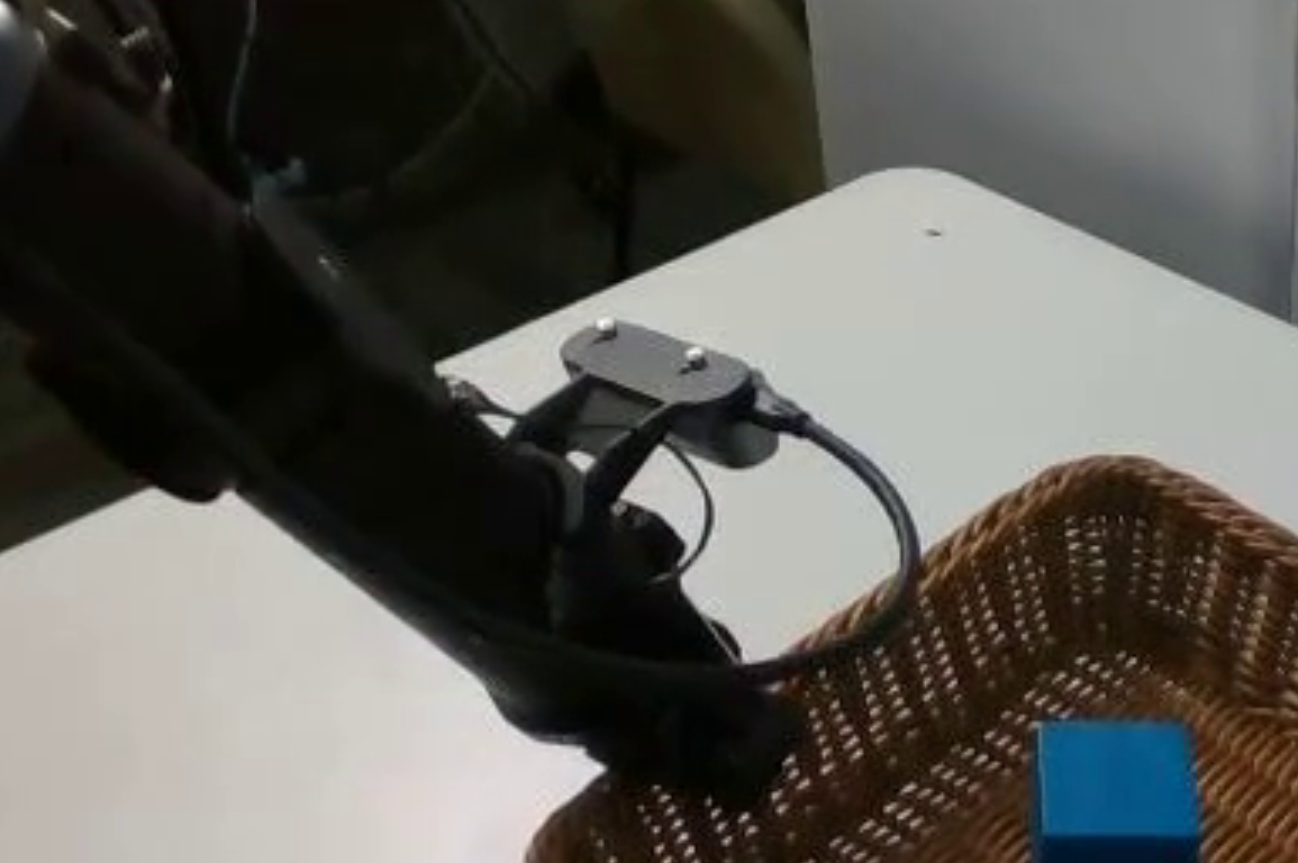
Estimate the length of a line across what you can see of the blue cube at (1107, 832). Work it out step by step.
True size ≈ 5.1 cm
Opposite edges: (1033, 832), (1198, 832)
Apparent size = 1198 − 1033 = 165 px
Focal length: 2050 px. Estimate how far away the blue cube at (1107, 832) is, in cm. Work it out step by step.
Depth = focal length × true size ÷ apparent size = 2050 × 5.1 ÷ 165 = 63.4 cm
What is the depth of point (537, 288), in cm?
263.0
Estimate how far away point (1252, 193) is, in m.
1.053
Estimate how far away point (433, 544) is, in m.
0.535
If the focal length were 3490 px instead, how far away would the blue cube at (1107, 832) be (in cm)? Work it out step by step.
Depth = focal length × true size ÷ apparent size = 3490 × 5.1 ÷ 165 = 107.9 cm
